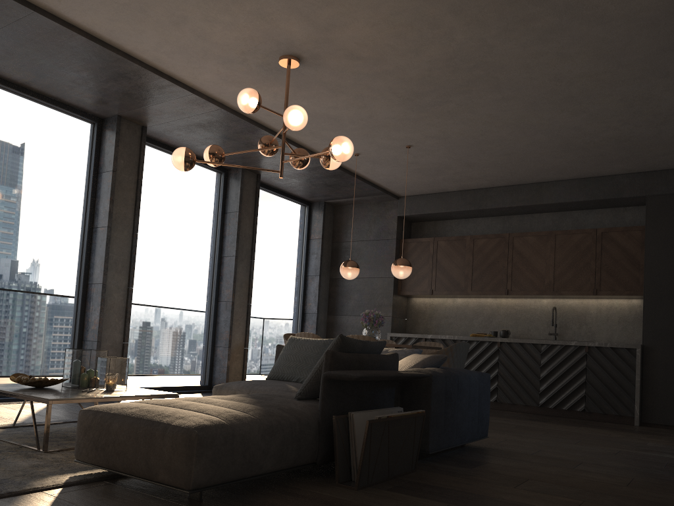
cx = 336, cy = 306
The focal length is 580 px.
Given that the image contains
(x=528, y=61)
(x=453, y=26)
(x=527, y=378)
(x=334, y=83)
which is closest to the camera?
(x=453, y=26)

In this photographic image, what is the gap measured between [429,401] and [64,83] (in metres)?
4.51

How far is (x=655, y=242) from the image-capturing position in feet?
22.7

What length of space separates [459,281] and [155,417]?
642 cm

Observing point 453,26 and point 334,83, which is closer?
point 453,26

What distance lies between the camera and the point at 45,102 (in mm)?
5783

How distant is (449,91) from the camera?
5230 millimetres

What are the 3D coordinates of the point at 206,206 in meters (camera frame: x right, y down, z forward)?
(-1.71, -1.31, 7.63)

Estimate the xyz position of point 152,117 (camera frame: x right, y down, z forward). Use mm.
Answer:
(-1965, -2006, 6185)

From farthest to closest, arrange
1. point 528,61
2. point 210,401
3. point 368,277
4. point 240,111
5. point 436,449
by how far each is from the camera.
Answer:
point 368,277 → point 240,111 → point 528,61 → point 436,449 → point 210,401

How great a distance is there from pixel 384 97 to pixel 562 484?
12.3ft

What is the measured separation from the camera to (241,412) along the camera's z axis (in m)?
2.85

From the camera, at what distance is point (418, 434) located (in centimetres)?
341

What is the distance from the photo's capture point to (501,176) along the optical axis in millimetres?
7638

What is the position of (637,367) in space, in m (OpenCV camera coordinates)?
(3.53, 0.72, 6.82)

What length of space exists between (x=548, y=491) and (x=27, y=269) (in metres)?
5.07

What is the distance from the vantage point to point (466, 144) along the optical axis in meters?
6.54

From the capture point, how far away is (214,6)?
412 cm

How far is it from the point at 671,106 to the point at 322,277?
541cm

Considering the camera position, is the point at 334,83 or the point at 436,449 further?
the point at 334,83

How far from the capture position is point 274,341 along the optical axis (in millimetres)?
8808

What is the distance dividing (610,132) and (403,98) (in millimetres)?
2228

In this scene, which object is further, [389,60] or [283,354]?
[283,354]
